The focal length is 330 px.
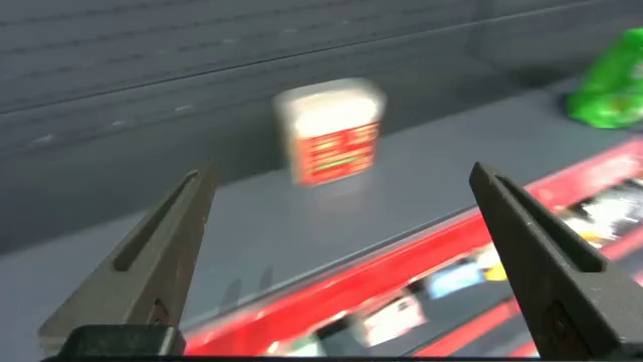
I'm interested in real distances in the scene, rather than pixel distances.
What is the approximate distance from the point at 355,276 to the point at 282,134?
21.2 cm

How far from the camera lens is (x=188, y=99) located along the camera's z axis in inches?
17.53

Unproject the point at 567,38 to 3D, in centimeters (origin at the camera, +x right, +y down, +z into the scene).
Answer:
(49.2, -29.5, 64.8)

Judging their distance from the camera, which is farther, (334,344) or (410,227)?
(334,344)

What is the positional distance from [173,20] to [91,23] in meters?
0.084

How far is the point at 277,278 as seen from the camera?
276 millimetres

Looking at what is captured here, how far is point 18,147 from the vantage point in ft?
1.296

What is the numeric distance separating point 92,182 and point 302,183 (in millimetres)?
239

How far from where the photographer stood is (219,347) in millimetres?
256

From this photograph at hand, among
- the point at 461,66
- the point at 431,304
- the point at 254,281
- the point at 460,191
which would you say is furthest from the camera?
the point at 431,304

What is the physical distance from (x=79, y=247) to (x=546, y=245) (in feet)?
1.188

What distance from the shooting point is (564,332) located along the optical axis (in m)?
0.078

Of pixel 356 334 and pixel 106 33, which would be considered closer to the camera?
pixel 106 33

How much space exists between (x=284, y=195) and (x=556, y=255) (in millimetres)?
281

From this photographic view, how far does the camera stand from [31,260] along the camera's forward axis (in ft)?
0.976

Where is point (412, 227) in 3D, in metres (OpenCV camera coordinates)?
(0.086, 0.039, 0.308)

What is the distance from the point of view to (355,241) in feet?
0.981

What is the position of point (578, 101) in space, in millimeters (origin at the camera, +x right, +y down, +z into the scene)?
(341, -113, 430)

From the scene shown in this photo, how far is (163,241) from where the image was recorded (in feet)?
0.286

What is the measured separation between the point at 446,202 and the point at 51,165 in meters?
0.456

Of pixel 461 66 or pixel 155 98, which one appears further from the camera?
pixel 461 66

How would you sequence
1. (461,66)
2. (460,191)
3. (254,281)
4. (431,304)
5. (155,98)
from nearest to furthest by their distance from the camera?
(254,281)
(460,191)
(155,98)
(461,66)
(431,304)

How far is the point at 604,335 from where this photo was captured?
0.066m
